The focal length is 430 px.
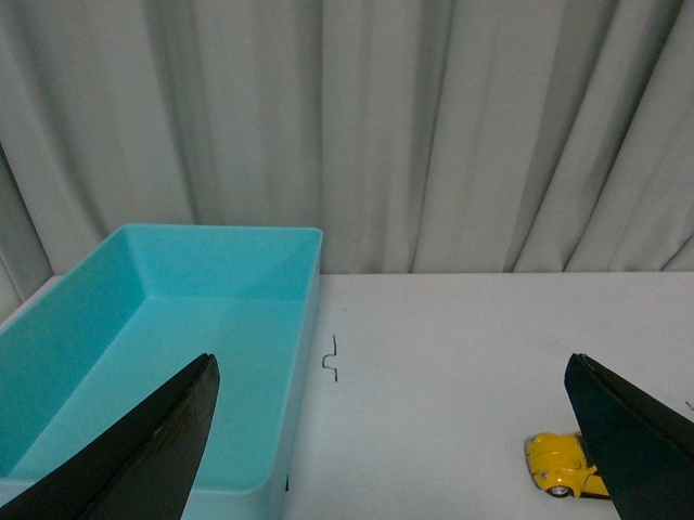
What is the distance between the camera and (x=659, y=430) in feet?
0.24

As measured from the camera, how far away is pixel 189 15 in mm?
429

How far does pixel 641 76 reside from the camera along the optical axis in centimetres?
48.3

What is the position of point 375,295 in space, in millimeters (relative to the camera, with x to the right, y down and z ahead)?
(39, 39, 576)

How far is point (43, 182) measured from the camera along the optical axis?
513 mm

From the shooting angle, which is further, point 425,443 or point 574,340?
point 574,340

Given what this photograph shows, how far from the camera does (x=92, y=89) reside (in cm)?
46.7

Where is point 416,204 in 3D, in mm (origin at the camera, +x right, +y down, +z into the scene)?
(92, -81, 566)

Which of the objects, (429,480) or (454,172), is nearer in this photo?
(429,480)

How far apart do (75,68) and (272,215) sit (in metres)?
0.26

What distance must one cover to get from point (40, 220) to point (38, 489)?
0.60 m

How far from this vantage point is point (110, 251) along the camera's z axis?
0.48 meters

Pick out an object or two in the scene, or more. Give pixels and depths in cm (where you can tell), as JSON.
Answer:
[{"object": "table", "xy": [457, 324], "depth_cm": 53.1}, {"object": "yellow beetle toy", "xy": [563, 463]}]

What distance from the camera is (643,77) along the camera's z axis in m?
0.48

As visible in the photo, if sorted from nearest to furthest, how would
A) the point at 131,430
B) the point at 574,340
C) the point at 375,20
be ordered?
the point at 131,430 → the point at 375,20 → the point at 574,340

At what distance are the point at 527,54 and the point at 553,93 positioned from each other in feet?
0.22

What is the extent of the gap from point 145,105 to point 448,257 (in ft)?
1.37

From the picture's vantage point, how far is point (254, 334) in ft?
1.64
